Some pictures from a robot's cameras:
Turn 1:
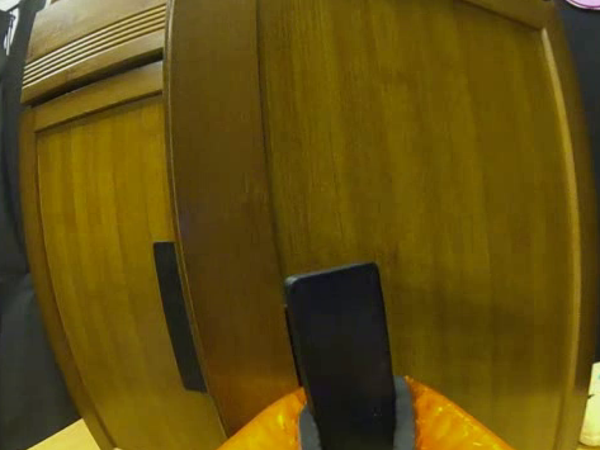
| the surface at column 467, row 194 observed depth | 18 cm. |
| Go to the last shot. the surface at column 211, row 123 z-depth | 13 cm. |
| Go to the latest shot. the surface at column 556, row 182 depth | 21 cm. |
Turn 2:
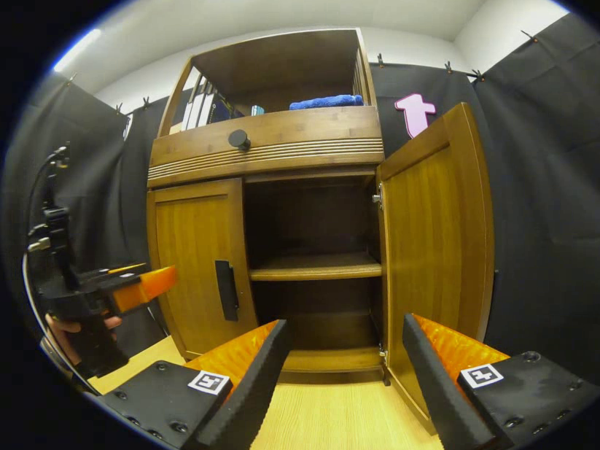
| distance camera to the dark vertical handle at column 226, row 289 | 38 cm. |
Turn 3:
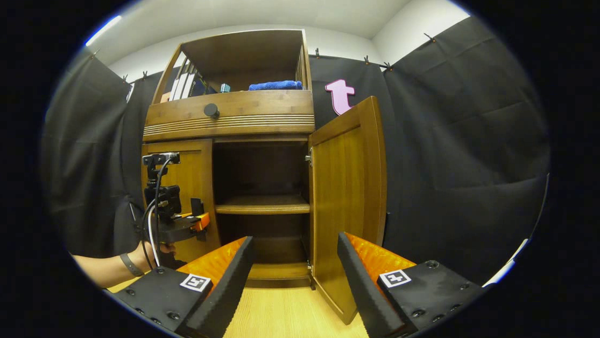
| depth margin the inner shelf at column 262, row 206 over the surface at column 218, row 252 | 35 cm. |
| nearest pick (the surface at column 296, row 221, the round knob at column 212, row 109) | The round knob at column 212, row 109. |
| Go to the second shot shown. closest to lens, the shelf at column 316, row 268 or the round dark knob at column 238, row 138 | The round dark knob. |
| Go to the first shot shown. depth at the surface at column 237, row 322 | 14 cm. |
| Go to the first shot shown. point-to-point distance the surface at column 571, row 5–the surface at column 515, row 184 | 66 cm. |
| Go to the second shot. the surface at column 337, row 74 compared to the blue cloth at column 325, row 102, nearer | The blue cloth at column 325, row 102. |
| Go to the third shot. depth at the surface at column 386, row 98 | 92 cm. |
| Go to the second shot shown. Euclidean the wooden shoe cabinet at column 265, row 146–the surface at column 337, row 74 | 52 cm. |
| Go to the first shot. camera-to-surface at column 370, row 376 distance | 12 cm. |
